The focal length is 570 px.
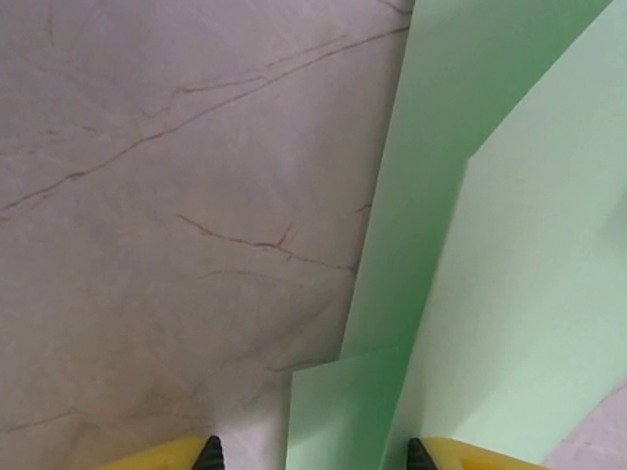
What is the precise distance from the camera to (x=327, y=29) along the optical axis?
0.080 m

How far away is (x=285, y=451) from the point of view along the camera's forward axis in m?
0.102

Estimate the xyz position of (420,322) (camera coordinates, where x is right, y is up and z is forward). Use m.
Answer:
(0.019, -0.016, 0.104)

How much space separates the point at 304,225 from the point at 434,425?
5.2 centimetres

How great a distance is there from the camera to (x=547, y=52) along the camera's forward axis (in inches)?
3.86

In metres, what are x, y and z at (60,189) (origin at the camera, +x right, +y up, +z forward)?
(-0.032, 0.006, 0.072)

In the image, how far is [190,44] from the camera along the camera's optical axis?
0.074 meters

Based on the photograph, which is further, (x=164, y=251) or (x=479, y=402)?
(x=479, y=402)

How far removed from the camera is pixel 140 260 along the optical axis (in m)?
0.080

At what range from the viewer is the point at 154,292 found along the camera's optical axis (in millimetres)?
82

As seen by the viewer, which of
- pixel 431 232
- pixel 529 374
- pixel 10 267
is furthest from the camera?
pixel 529 374

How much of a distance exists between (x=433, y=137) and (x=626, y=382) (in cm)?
9.3

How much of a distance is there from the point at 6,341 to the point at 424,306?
0.221 ft

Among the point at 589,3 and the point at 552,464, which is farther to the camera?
the point at 552,464

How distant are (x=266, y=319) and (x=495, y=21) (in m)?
0.060

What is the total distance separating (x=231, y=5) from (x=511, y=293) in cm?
7.4

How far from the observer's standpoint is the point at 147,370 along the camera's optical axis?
8.6cm

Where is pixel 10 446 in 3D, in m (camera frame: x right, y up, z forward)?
(-0.044, -0.030, 0.080)

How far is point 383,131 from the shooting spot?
0.089m

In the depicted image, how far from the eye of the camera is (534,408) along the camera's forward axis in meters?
0.127

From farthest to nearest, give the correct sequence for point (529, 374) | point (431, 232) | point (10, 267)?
point (529, 374)
point (431, 232)
point (10, 267)

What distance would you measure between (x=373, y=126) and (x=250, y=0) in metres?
0.026

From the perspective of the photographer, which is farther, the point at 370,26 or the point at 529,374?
the point at 529,374
